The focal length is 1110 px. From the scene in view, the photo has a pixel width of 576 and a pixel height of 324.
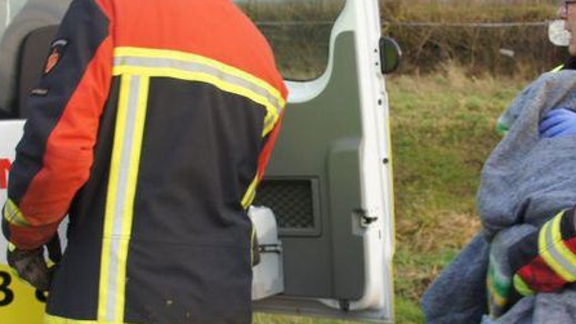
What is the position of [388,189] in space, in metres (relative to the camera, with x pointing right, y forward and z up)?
(0.32, 3.52, -0.09)

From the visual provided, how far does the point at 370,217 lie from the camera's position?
346 centimetres

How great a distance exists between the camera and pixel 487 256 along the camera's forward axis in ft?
8.50

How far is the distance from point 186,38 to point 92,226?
1.58 ft

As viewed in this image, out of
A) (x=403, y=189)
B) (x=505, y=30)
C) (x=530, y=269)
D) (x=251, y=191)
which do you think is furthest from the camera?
(x=505, y=30)

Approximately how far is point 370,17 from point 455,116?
8.07 m

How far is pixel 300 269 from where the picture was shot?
369 centimetres

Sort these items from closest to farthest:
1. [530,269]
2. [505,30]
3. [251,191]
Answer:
[530,269] < [251,191] < [505,30]

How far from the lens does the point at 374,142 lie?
11.4ft

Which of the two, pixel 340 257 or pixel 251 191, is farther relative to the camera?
pixel 340 257

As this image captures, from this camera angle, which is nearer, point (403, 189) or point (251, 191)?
point (251, 191)

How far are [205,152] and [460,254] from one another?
67cm

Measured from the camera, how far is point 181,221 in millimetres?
2567

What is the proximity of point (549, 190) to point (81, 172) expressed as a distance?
3.37 ft

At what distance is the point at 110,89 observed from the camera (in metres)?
2.52

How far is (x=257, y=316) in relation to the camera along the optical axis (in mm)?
6433

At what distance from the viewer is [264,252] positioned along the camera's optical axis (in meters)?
3.60

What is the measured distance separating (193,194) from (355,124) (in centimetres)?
106

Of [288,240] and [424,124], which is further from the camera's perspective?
[424,124]

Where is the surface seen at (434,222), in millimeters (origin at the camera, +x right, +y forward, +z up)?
(1172, 8793, -483)

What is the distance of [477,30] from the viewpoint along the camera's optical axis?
15694 mm

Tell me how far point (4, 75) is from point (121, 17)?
682 mm

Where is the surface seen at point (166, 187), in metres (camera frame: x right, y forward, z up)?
(-0.27, 2.54, -0.06)
